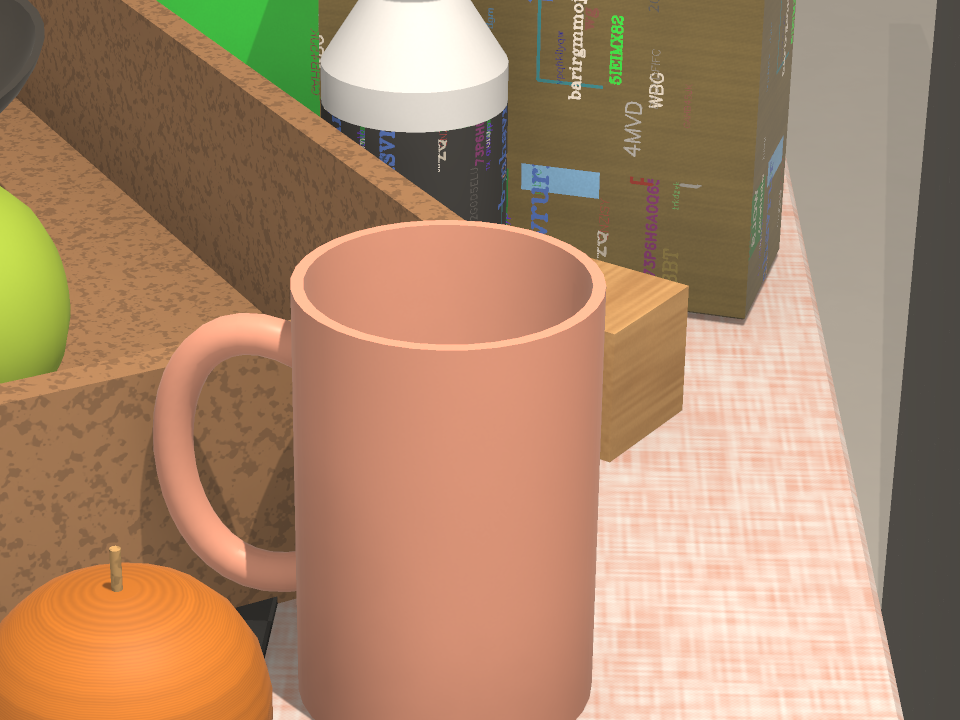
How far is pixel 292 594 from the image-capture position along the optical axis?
2.282 ft

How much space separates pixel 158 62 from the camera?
0.881 meters

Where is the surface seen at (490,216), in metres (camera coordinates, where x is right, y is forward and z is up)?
(0.003, 0.814, 0.044)

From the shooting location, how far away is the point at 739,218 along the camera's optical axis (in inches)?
32.84

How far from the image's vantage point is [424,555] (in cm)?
60.6

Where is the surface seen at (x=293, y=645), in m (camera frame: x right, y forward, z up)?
(-0.047, 0.676, -0.072)

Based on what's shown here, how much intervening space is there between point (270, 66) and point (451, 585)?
1.383 ft

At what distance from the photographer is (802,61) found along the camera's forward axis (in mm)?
3433

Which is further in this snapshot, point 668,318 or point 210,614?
point 668,318

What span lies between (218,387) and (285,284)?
0.558 feet

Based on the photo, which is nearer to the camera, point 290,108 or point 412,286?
point 412,286

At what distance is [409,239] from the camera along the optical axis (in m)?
0.645

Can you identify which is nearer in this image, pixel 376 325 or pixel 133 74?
pixel 376 325

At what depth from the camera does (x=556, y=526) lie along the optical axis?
61.4 cm

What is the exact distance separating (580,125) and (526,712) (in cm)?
25.9

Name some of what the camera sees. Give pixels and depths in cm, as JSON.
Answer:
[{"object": "mug", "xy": [423, 470], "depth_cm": 59.6}]

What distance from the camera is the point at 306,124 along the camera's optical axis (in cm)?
79.7

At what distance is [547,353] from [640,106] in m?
0.251
